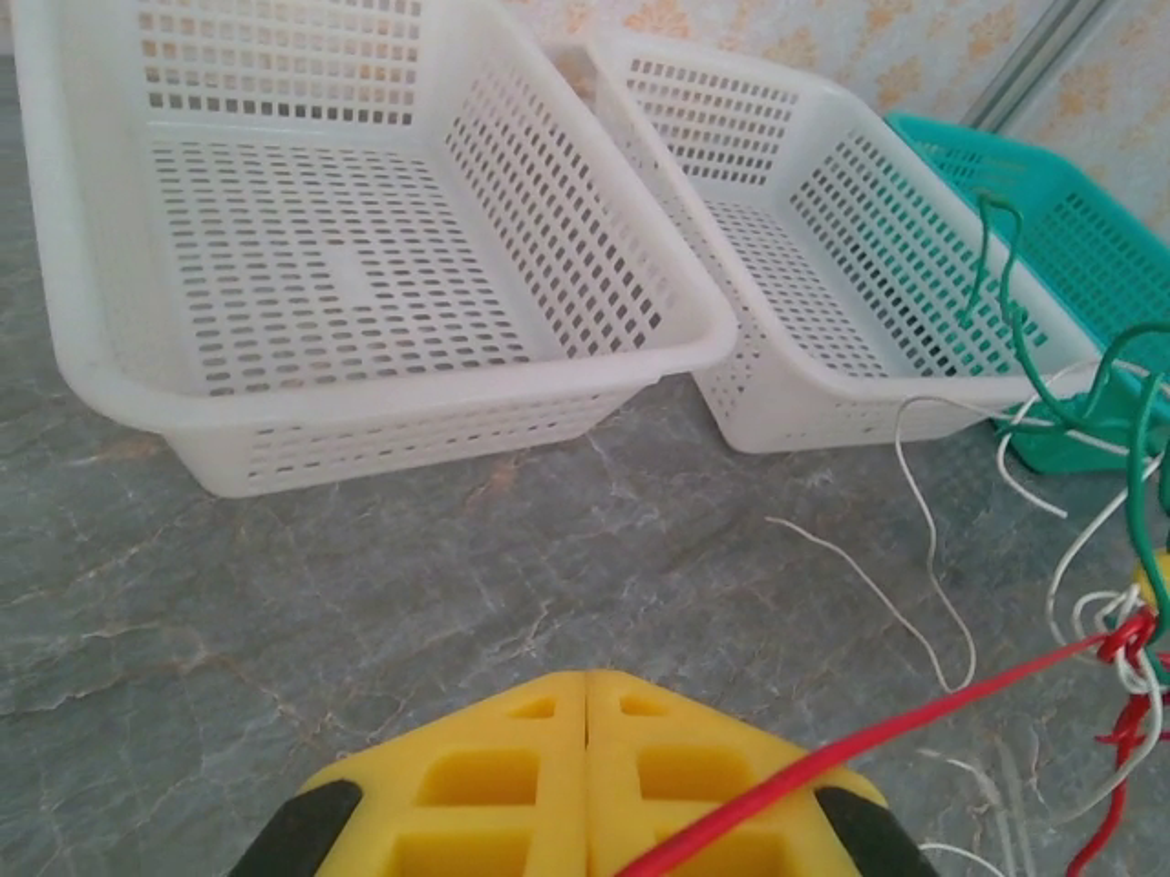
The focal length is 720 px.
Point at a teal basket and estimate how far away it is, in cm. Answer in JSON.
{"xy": [1099, 260], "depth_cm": 67.3}
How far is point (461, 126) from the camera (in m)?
0.491
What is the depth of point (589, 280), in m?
0.399
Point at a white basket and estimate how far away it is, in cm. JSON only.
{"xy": [348, 245], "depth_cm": 42.4}
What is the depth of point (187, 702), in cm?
25.7
